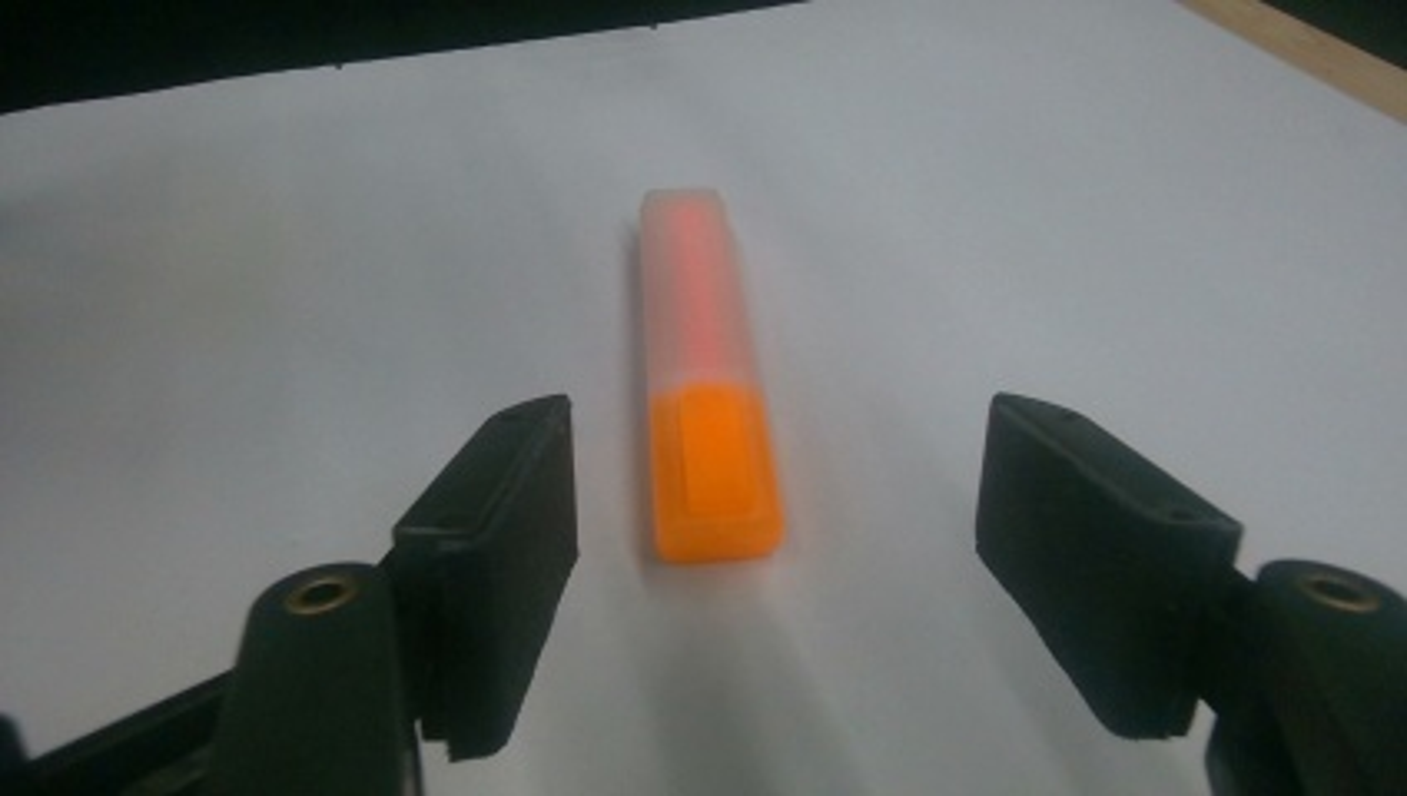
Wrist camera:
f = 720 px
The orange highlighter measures 1.0 inches across.
